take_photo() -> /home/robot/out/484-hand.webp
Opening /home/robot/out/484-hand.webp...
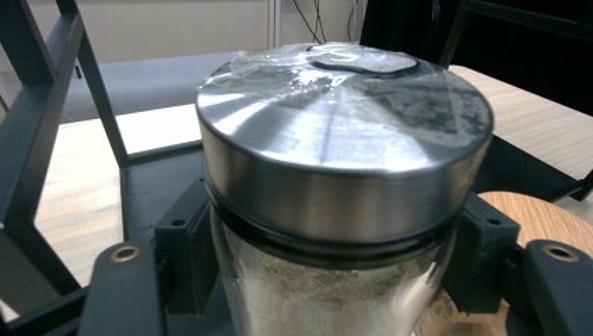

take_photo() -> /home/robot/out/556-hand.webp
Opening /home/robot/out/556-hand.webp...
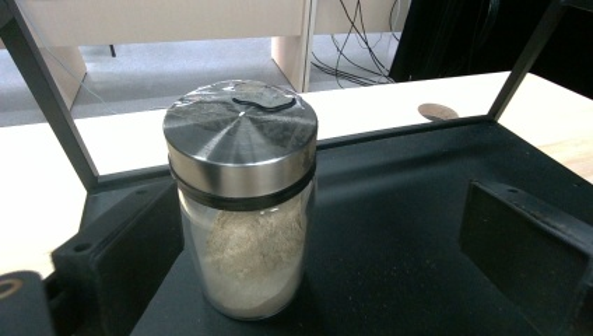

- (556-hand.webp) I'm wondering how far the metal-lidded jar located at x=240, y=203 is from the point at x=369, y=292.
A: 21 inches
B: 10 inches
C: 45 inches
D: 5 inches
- D
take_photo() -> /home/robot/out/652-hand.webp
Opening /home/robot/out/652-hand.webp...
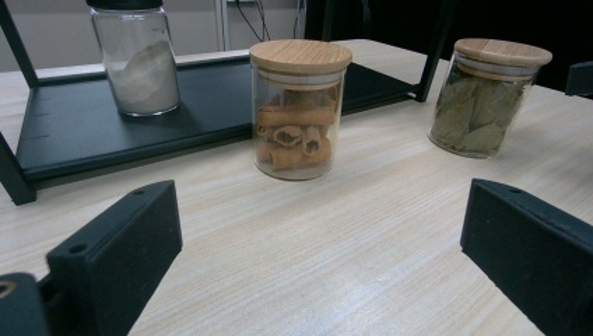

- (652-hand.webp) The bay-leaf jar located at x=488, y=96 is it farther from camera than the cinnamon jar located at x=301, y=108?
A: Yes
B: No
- A
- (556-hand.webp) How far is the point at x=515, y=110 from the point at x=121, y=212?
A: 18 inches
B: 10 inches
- A
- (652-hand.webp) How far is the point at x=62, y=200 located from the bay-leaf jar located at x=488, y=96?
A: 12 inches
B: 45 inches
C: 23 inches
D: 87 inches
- A
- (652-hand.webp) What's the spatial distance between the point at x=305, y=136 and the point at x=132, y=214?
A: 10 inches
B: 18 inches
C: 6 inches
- C
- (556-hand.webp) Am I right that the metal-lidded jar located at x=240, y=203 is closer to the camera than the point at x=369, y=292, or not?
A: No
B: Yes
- B
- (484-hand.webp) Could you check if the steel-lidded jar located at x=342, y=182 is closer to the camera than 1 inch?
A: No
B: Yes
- A
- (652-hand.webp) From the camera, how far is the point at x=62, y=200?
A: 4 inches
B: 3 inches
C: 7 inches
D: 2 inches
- C
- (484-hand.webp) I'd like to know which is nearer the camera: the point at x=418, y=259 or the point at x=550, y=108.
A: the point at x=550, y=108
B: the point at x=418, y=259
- B
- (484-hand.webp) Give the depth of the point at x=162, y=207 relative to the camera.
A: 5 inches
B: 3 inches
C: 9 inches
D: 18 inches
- C
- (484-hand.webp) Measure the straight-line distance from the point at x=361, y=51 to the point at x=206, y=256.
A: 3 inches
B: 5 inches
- A
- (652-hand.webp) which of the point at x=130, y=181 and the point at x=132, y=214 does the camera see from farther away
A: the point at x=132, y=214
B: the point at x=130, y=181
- B
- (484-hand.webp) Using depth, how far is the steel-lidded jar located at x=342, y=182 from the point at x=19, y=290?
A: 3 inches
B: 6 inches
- A
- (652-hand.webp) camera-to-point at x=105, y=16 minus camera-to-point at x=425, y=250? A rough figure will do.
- 2 inches
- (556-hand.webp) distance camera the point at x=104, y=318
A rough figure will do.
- 2 inches
